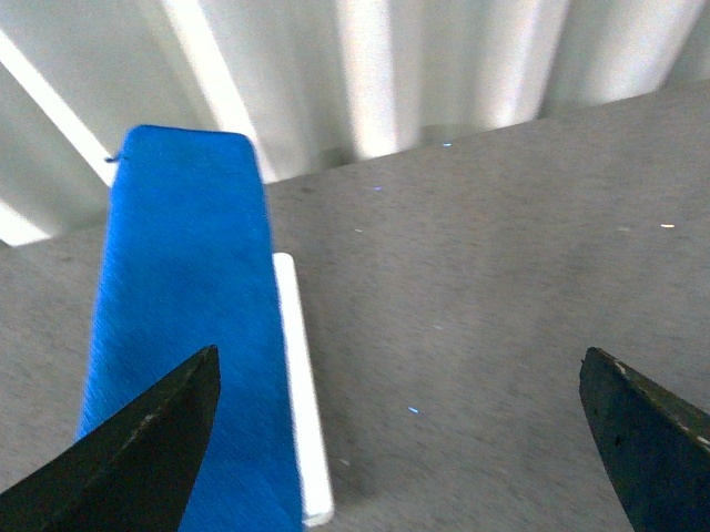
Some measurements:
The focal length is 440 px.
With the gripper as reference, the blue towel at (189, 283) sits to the left.
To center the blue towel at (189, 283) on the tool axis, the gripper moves 0.108 metres left and 0.068 metres down.
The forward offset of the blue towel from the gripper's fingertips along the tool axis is 0.149 metres.
